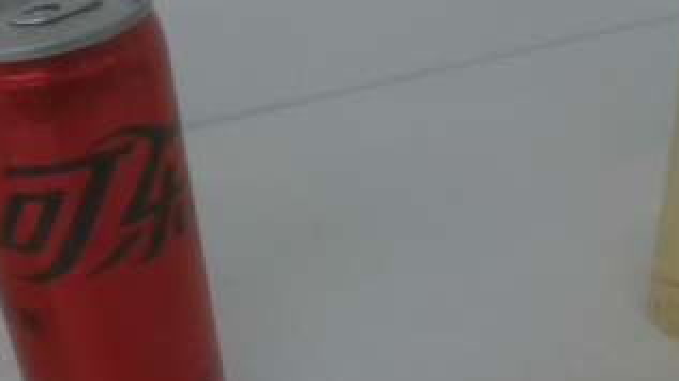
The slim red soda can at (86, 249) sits 0.21 m from the camera.
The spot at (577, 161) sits 0.48 m from the camera.
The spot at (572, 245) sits 0.41 m from the camera.
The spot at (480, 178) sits 0.47 m from the camera.
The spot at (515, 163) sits 0.48 m from the camera.
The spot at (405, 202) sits 0.45 m from the camera.
